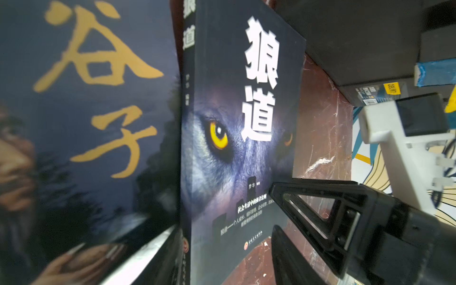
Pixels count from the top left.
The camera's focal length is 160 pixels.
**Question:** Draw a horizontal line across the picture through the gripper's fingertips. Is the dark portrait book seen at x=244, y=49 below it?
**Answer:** No.

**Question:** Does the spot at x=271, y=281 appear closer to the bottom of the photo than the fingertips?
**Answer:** Yes.

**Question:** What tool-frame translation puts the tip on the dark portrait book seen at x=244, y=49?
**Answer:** It needs 1.3 cm to the right, 9.2 cm up and 7.0 cm forward.

